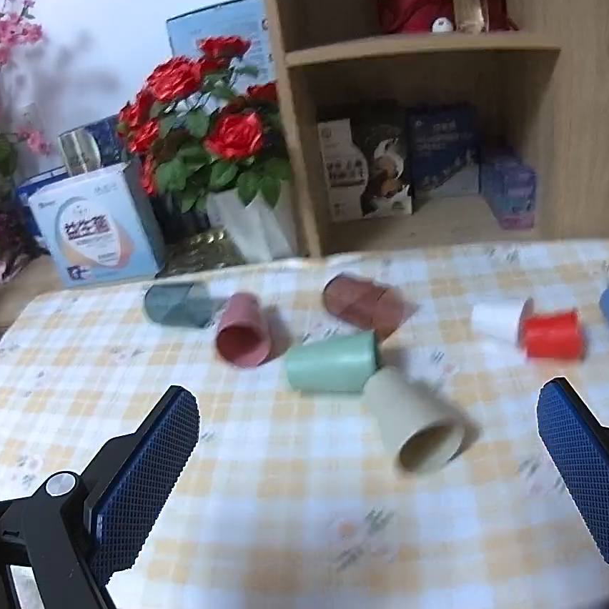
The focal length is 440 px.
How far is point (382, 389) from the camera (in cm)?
41.9
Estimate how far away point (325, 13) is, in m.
0.781
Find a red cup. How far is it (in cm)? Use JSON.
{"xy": [555, 334], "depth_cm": 45.4}
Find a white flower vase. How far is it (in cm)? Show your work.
Pixel: (261, 231)
Edges: (224, 229), (294, 218)
Apparent span = √((294 - 224)² + (229 - 218)²) = 71 px
Actual span ≈ 11.9 cm
Depth = focal length · actual span / apparent span = 440 · 11.9 / 71 = 73.7 cm
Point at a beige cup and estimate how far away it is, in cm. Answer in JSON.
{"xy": [408, 424], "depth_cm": 36.4}
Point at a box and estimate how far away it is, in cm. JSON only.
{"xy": [440, 134], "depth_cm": 86.7}
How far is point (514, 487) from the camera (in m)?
0.354
